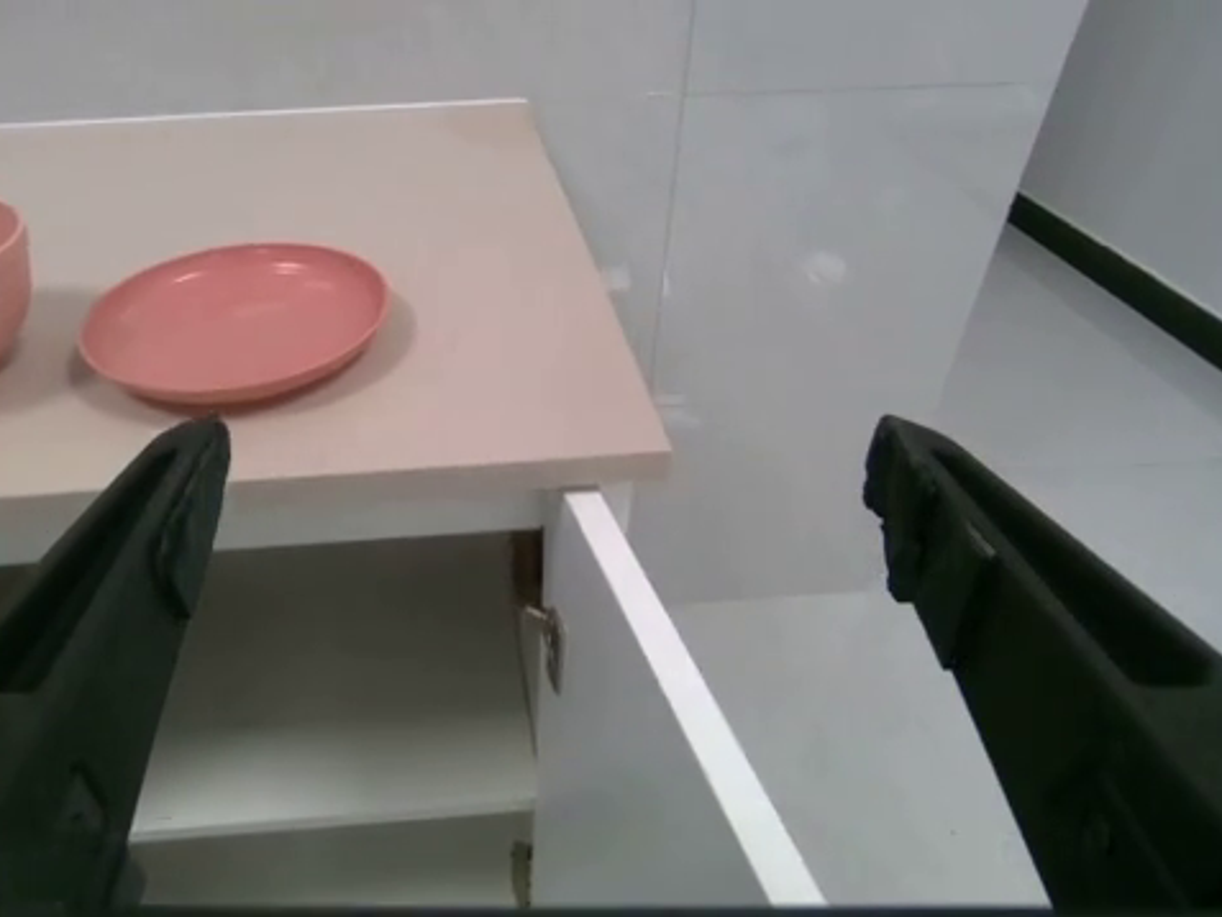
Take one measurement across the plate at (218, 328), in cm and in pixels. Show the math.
Actual span ≈ 16.4 cm
Endpoints: (79, 338), (386, 318)
Span in pixels = √((386 - 79)² + (338 - 318)²) = 308 px
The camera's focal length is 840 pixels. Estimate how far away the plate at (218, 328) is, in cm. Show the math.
Depth = focal length × actual span / span in pixels = 840 × 16.4 / 308 = 44.7 cm
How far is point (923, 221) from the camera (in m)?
0.977
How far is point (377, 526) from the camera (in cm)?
41.1
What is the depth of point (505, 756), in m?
0.657
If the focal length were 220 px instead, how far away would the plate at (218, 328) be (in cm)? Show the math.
Depth = focal length × actual span / span in pixels = 220 × 16.4 / 308 = 11.7 cm
